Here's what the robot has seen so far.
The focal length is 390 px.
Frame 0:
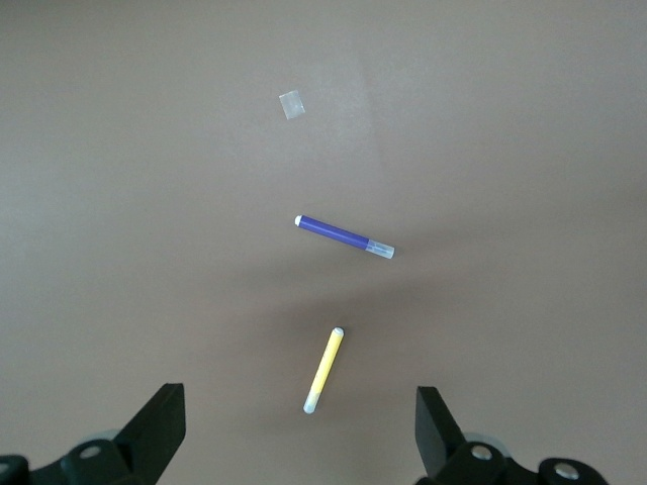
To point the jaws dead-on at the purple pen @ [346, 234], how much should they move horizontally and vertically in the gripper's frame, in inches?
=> Right by 1.4 inches / up by 1.9 inches
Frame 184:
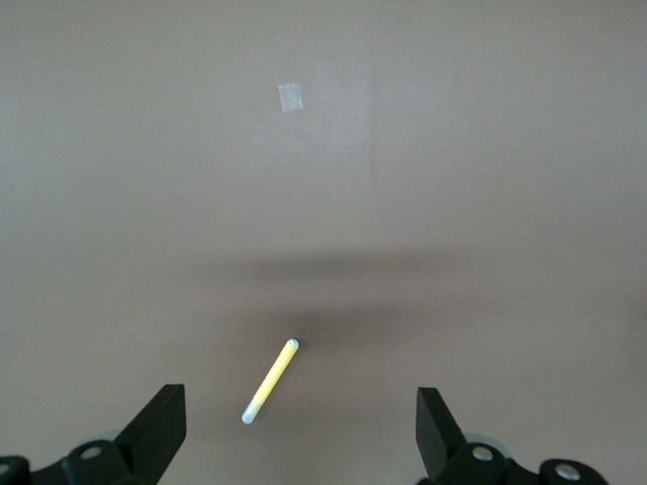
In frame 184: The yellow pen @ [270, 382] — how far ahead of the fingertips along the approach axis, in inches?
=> 12.9 inches
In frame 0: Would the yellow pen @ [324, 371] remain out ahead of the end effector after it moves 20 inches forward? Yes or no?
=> No
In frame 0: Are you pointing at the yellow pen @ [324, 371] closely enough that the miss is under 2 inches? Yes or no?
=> No
